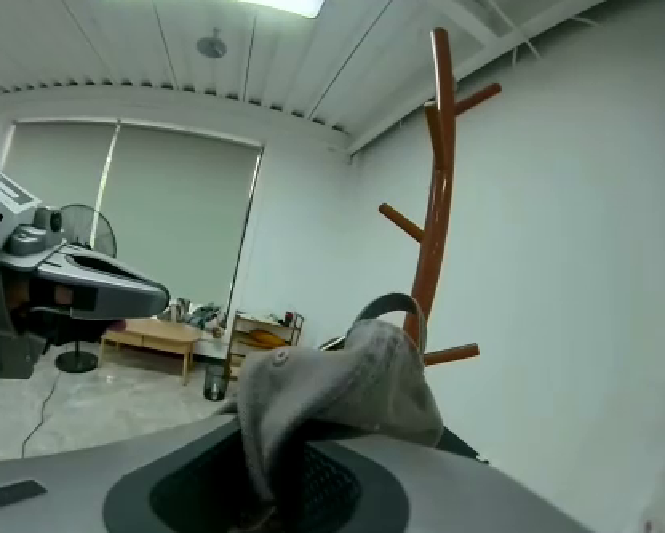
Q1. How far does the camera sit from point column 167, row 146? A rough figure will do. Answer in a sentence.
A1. Relative to the camera, point column 167, row 146 sits at a depth of 7 feet.

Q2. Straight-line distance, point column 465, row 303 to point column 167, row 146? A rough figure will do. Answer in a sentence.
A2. The estimated distance from point column 167, row 146 to point column 465, row 303 is 10 feet.

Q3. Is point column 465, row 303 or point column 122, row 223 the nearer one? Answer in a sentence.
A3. Comparing point column 465, row 303 with point column 122, row 223, the nearer to the camera is point column 465, row 303.

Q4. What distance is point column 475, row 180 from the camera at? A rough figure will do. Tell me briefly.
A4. The depth of point column 475, row 180 is 4 feet.

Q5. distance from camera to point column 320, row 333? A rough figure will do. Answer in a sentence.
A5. The z-distance from the camera to point column 320, row 333 is 9 feet.

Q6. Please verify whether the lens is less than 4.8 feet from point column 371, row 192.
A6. no

